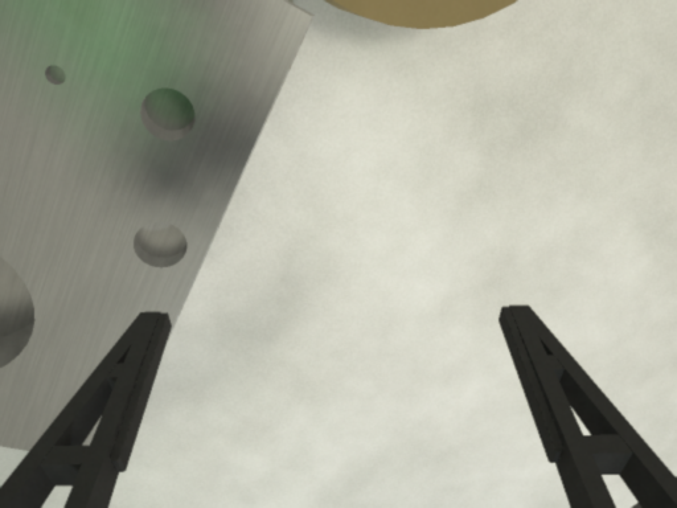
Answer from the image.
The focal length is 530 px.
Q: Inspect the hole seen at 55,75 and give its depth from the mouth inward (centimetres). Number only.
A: 0.4
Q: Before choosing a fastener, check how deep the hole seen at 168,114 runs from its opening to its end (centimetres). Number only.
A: 0.9
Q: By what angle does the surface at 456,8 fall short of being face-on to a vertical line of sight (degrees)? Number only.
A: 0
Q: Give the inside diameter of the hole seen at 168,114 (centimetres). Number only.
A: 1.2
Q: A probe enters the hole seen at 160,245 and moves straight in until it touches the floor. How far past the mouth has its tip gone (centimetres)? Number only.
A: 0.6
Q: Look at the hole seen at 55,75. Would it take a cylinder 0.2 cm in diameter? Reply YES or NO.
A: YES
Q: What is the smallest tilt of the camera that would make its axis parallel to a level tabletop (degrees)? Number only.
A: 59
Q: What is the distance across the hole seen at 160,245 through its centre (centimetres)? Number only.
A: 1.3
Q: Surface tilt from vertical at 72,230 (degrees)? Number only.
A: 90
